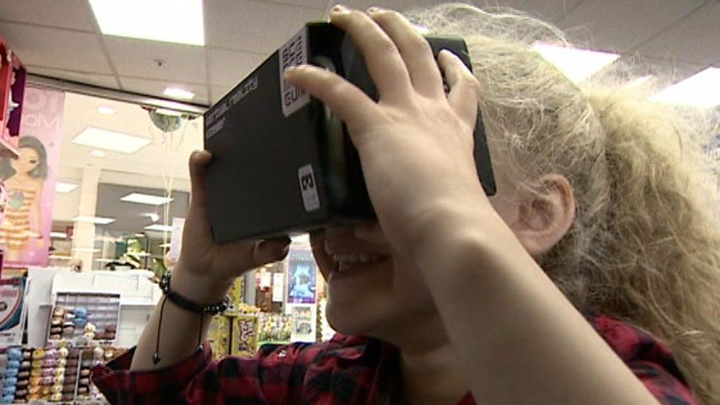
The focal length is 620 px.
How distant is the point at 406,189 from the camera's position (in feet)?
1.37

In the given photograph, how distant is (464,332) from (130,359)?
775 millimetres

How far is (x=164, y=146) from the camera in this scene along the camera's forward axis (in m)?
6.05

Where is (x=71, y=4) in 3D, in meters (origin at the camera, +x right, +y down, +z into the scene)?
(-1.38, -0.95, 2.96)

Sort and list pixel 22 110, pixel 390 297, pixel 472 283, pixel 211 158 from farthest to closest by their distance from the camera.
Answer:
pixel 22 110, pixel 211 158, pixel 390 297, pixel 472 283

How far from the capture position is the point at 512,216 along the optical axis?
689 mm

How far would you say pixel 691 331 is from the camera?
0.73 meters

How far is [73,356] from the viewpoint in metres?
2.34

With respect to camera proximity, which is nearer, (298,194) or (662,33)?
(298,194)

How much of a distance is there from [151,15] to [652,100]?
2.77 m

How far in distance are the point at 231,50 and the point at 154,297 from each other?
56.9 inches

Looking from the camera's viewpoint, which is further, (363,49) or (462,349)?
(363,49)

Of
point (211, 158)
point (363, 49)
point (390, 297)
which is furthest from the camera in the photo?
point (211, 158)

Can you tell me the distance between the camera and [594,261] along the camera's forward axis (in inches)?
29.3

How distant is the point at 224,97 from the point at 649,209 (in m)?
0.54

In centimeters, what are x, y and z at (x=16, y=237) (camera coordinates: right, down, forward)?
(-197, 20, 354)

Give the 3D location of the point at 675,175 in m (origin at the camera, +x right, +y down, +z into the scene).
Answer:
(0.41, -0.03, 0.80)

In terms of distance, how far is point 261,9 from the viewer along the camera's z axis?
299 cm

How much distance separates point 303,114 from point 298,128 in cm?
2

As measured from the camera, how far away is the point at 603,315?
722 millimetres

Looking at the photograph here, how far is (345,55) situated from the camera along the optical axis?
510 millimetres

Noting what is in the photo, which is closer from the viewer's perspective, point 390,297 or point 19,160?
point 390,297

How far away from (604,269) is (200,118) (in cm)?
390
